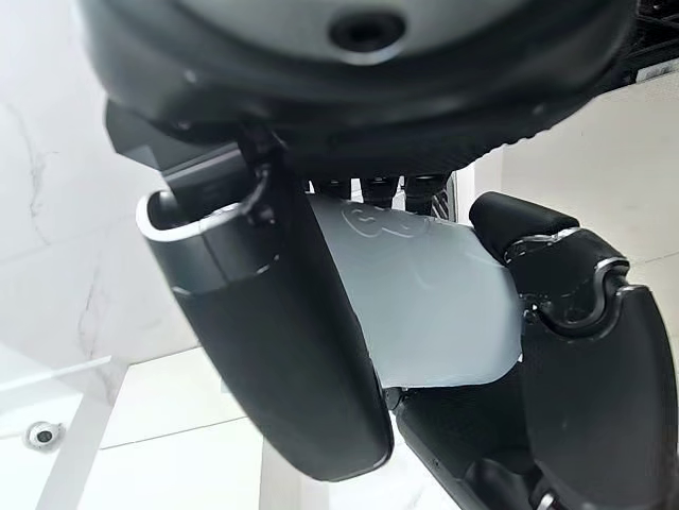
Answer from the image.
the spot at (208, 203) z distance from camera = 6.3cm
farther from lens, the spot at (655, 313) or the spot at (208, 181) = the spot at (655, 313)
point-to-point distance the spot at (289, 291)–the spot at (421, 154) = 4.0cm
the spot at (525, 72) distance from viewpoint = 4.8cm
the spot at (278, 400) distance to camera = 7.9cm
